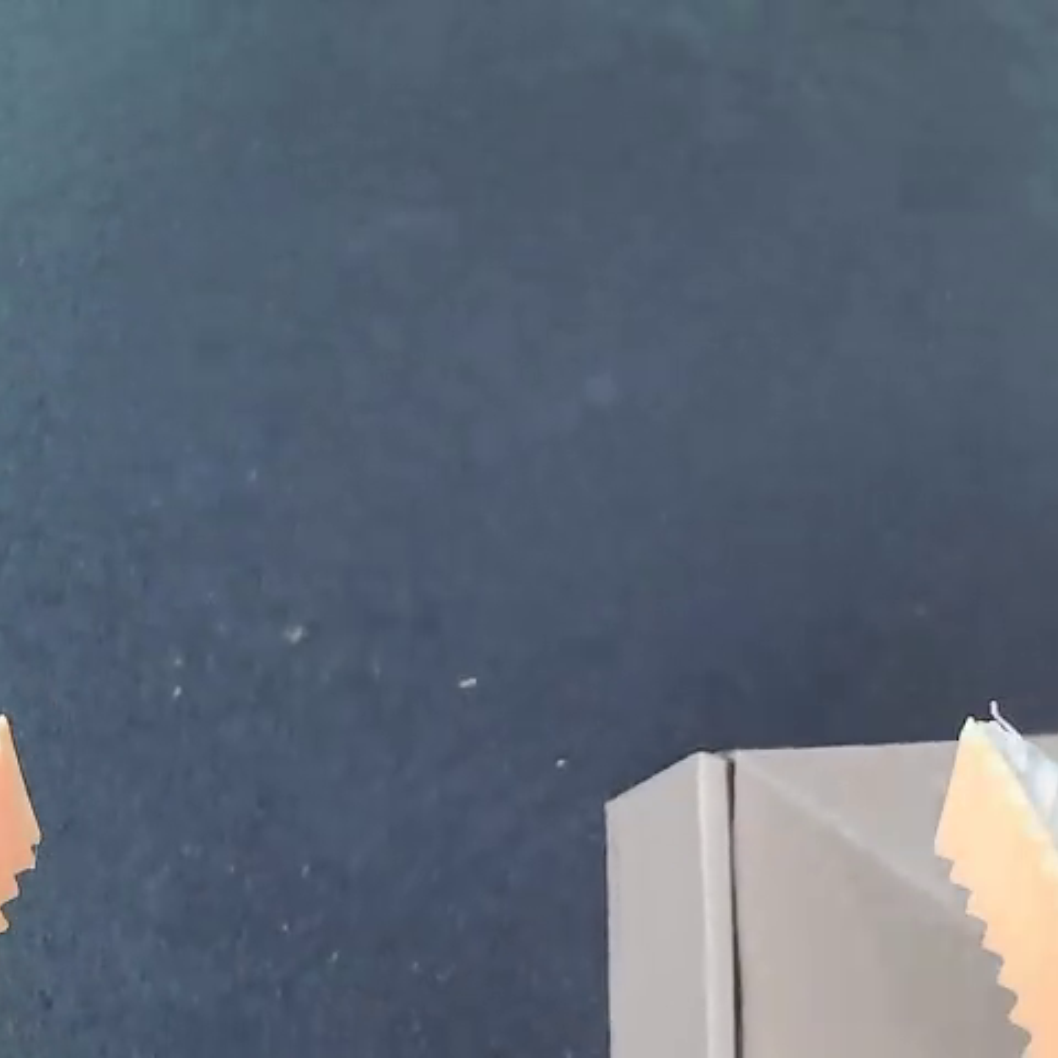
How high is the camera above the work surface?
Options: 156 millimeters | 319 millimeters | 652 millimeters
319 millimeters
